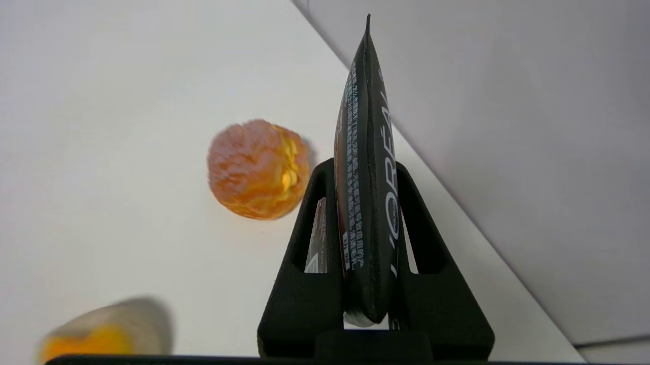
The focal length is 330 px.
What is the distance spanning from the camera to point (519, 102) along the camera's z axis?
182 mm

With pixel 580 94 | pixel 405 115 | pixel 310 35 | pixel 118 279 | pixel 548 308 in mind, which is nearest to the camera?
pixel 580 94

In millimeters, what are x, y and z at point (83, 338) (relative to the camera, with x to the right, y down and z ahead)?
(-135, 85, 179)

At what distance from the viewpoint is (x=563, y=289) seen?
207 millimetres

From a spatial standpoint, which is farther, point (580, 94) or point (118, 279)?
point (118, 279)

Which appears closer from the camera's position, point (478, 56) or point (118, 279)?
point (478, 56)

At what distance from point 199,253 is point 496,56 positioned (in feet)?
0.803

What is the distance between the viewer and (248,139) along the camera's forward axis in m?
0.236

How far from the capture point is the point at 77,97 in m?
0.360

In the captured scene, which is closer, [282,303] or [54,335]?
[282,303]

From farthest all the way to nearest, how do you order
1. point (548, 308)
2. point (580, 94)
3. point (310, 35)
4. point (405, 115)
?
point (310, 35), point (405, 115), point (548, 308), point (580, 94)

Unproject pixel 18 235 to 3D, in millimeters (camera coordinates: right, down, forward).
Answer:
(-257, 43, 272)

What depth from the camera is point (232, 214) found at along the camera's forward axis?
0.906 ft

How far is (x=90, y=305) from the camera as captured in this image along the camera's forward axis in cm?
23.8

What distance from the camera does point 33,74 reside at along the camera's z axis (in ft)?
1.263

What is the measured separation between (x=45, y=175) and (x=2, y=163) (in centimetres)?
5.3

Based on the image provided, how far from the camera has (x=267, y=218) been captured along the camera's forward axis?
0.855ft

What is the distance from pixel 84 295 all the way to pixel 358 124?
264mm

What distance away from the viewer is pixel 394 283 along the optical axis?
7.6 centimetres

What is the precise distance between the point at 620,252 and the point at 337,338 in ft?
0.580

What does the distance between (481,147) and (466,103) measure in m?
0.032

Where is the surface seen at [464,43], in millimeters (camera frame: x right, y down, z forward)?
(83, -86, 199)
